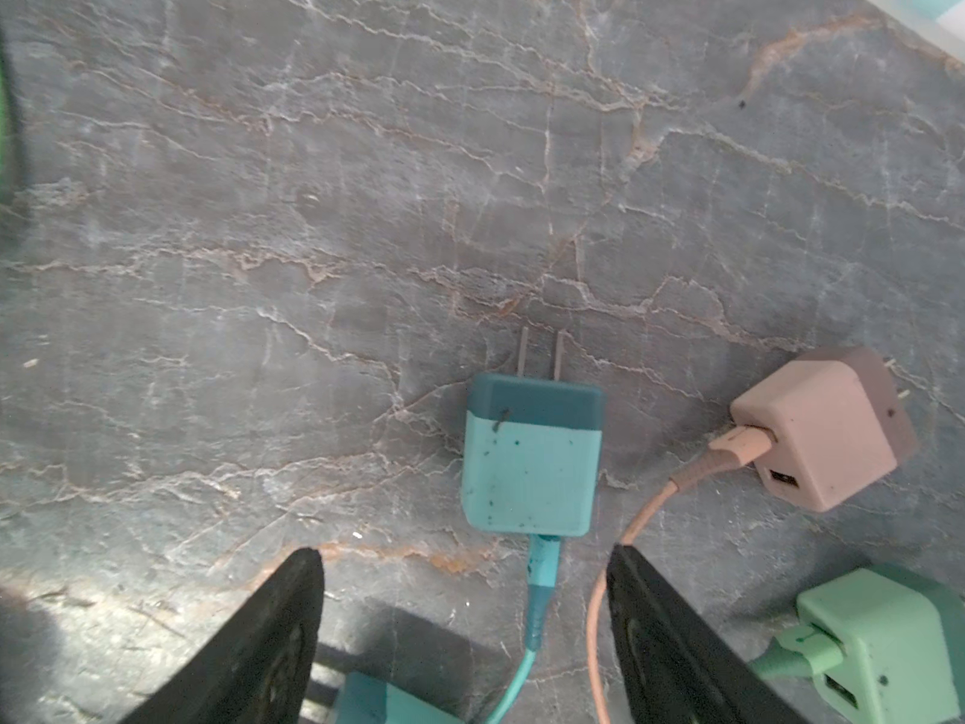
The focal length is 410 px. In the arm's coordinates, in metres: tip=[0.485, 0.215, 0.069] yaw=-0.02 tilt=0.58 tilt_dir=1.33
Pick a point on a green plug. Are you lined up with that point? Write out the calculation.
Green plug: pixel (880, 644)
Spot straight below the gripper: (441, 511)
Error right in the image ≈ 0.149 m
Error up in the image ≈ -0.043 m
Image right, in the arm's axes = (cos(yaw), sin(yaw)) = (cos(-0.02), sin(-0.02)) = (1.000, -0.020)
Image up, in the arm's axes = (-sin(yaw), cos(yaw)) = (0.020, 1.000)
Move = error right * image right + error up * image up = 0.149 * (1.000, -0.020) + (-0.043) * (0.020, 1.000) = (0.148, -0.046) m
Target = tip + move = (0.485, 0.215) + (0.148, -0.046) = (0.633, 0.169) m
Distance to move = sqrt(0.148^2 + (-0.046)^2) = 0.155 m
Lined up (within 0.02 m)? 0.155 >= 0.02, so no
